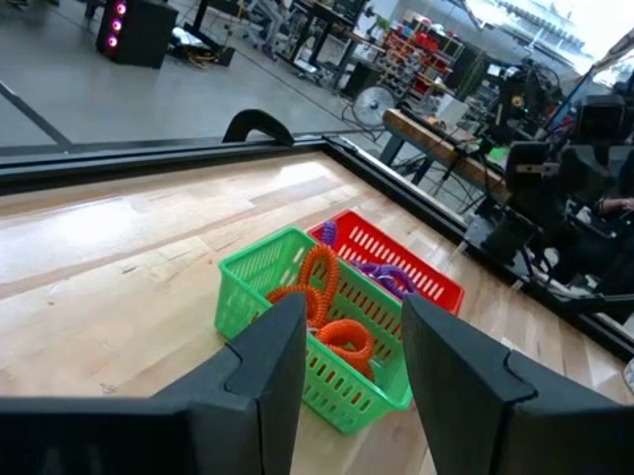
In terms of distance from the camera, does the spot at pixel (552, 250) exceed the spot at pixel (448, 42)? nope
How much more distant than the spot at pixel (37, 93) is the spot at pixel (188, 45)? That's about 1.40 m.
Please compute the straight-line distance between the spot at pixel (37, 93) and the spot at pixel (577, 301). The distance is about 2.41 m.
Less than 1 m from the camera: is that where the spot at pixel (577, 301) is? yep
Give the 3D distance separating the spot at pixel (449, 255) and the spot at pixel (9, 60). Close to 2.55 m.
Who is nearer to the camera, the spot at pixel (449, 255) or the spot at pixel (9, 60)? The spot at pixel (449, 255), by the look of it.
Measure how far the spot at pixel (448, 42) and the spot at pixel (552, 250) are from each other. About 3.14 m, straight-line.
